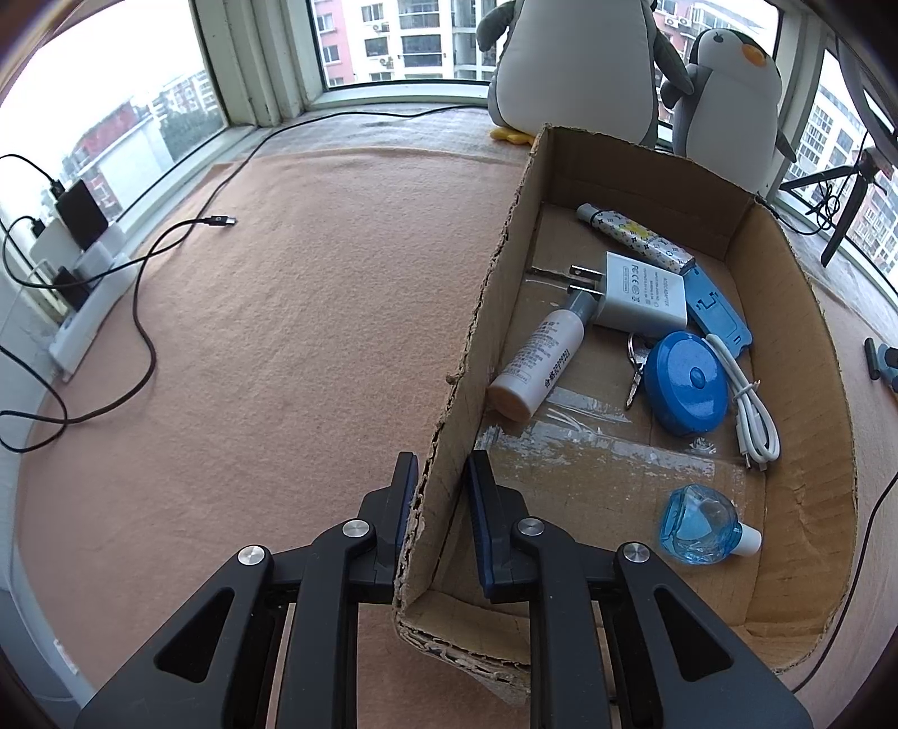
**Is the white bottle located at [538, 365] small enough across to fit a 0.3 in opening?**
no

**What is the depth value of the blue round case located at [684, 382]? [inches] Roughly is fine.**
5 in

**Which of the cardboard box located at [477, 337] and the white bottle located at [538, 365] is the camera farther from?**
the white bottle

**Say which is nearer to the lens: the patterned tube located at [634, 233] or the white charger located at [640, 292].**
the white charger

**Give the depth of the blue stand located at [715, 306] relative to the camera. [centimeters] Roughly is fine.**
16 cm

